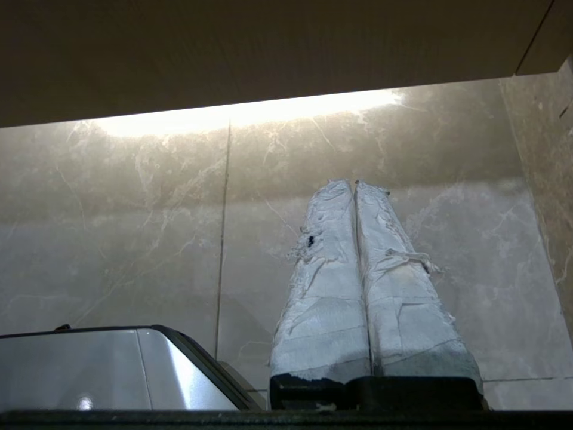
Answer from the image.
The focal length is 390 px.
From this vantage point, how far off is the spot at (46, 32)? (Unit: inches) about 17.8 inches
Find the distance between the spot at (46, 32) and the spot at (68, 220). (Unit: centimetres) about 38.6 centimetres
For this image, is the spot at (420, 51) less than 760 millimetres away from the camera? yes
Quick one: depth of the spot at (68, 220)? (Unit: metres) about 0.745 metres
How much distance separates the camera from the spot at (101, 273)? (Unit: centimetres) about 69.0 centimetres
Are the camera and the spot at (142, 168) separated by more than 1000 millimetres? no
